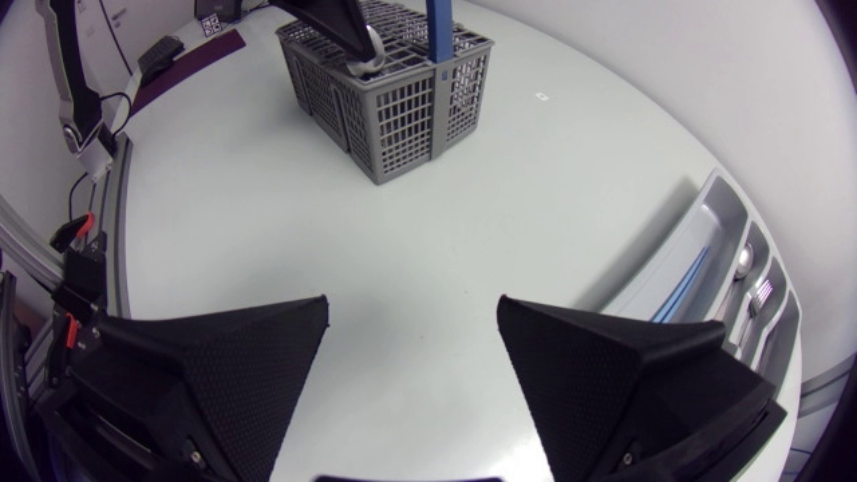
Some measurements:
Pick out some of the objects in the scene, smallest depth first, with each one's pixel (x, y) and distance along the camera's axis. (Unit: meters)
1. metal spoon: [356, 68]; 0.203 m
2. gray plastic cutlery basket: [393, 121]; 0.244 m

